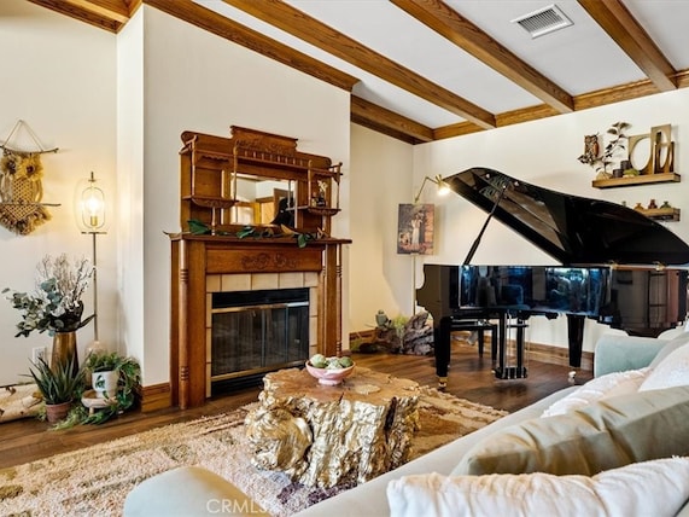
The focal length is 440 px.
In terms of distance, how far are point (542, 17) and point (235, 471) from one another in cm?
363

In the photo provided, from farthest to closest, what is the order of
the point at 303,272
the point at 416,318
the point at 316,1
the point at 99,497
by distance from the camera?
the point at 416,318 > the point at 303,272 > the point at 316,1 > the point at 99,497

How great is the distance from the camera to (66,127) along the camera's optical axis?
359 centimetres

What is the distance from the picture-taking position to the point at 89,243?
12.2 feet

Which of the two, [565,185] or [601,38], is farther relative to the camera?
[565,185]

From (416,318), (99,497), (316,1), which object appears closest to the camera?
(99,497)

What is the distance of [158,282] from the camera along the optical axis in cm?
338

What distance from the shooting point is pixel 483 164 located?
5570mm

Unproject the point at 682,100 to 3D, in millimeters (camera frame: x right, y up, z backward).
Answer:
(3102, 1445, -4067)

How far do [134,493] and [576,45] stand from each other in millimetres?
4196

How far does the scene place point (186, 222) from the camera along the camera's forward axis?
139 inches

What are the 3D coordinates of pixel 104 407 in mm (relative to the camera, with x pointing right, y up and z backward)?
(-1699, -1055, -3118)

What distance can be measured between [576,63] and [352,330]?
3649mm

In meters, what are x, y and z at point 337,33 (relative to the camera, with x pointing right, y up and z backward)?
(-0.06, 1.93, -3.79)

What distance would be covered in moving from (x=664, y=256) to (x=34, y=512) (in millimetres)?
4296

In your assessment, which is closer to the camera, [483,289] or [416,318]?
[483,289]

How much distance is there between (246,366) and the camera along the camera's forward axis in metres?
3.84

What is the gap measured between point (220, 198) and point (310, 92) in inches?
60.4

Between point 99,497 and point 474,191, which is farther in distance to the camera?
point 474,191

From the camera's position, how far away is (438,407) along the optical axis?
328 centimetres

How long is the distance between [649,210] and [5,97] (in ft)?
18.0

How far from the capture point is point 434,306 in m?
3.77

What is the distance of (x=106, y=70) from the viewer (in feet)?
12.3
